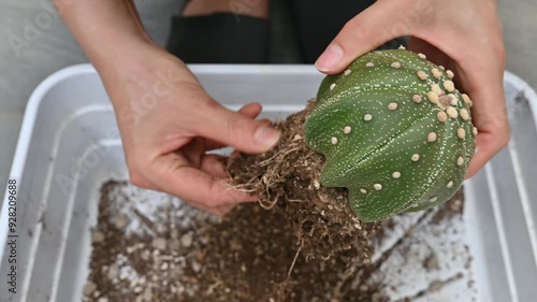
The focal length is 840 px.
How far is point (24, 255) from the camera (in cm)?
58.0
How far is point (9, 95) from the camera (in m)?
0.721
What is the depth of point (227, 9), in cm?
72.1
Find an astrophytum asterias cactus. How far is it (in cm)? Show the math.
Pixel: (391, 133)
Edges: (346, 71), (443, 202)
Apparent span = sqrt((443 - 346)^2 + (202 - 71)^2) = 163 px
Physical span: about 8.8 cm
Depth = focal length * physical span / apparent span = 840 * 8.8 / 163 = 45.3 cm
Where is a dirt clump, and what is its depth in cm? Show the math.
Pixel: (303, 193)
Edges: (266, 153), (363, 262)
Apparent span = sqrt((363 - 266)^2 + (262 - 153)^2) = 146 px
Physical span: about 9.1 cm
Depth = focal length * physical span / apparent span = 840 * 9.1 / 146 = 52.4 cm
